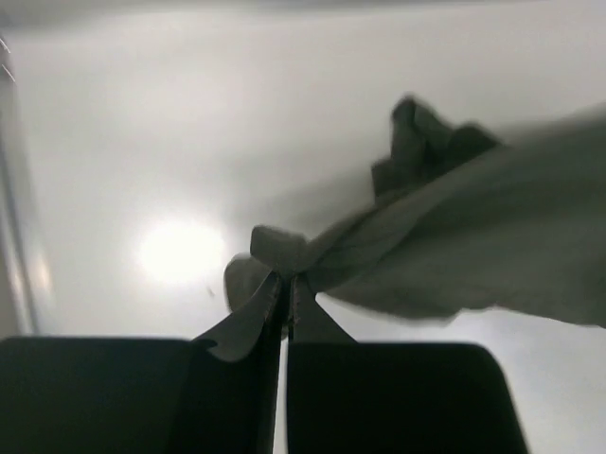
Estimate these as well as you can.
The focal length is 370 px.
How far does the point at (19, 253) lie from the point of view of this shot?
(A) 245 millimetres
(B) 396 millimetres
B
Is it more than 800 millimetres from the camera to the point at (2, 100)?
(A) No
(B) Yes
A
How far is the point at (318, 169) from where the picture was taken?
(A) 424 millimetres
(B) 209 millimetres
A
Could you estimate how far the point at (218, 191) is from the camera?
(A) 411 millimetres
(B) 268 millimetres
A
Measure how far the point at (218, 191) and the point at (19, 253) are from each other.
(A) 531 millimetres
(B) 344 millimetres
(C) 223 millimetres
C
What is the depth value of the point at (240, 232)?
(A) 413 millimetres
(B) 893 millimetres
A
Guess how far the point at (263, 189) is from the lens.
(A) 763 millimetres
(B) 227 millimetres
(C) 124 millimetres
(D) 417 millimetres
D
